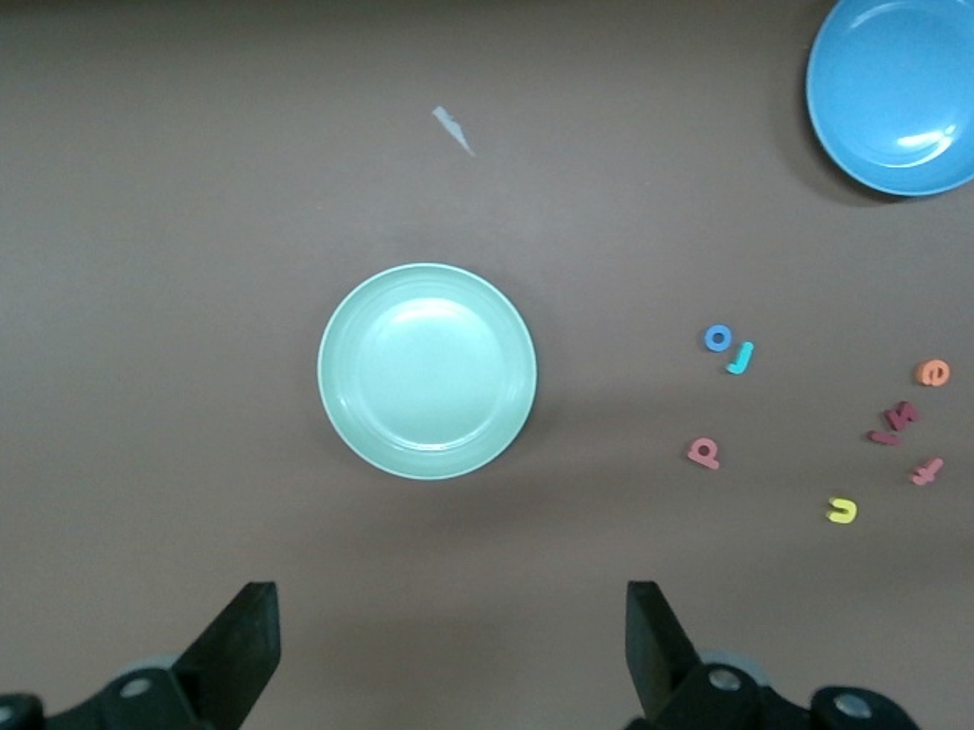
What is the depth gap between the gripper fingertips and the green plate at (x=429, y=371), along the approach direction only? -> Something like 0.393m.
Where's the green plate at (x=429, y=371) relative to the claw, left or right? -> Easy: left.
